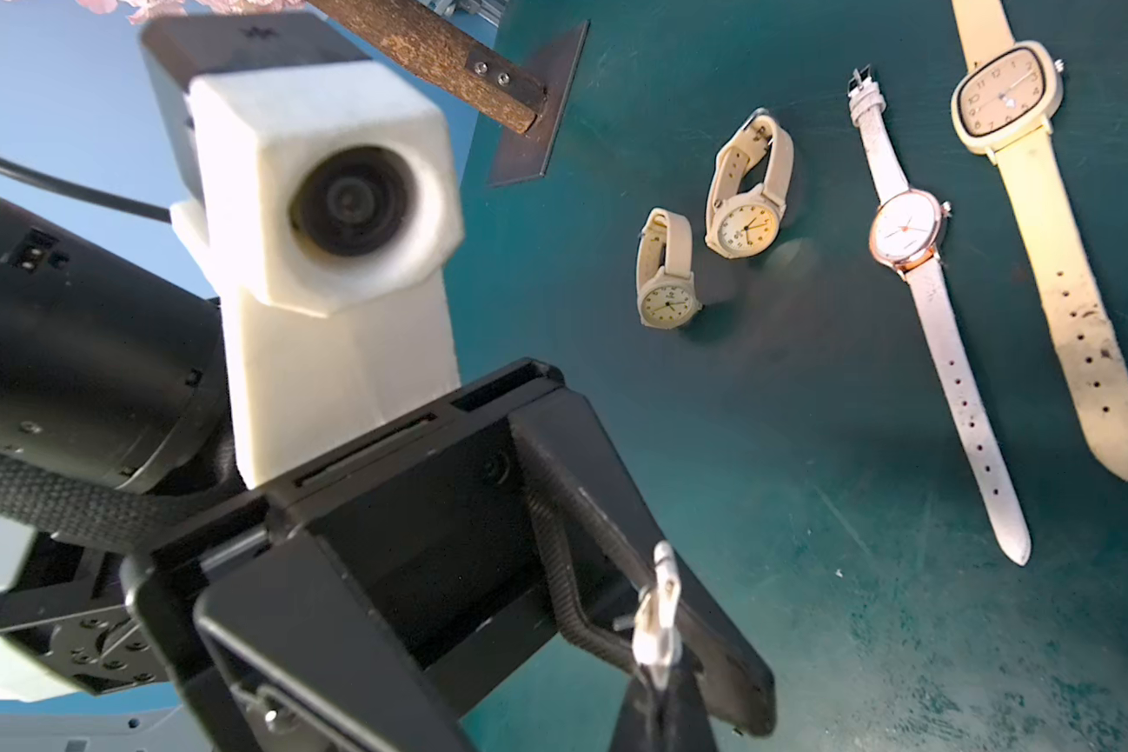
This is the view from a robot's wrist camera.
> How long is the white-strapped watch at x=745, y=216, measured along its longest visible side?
About 2.9 inches.
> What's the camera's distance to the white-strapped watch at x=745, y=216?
About 11.3 inches.
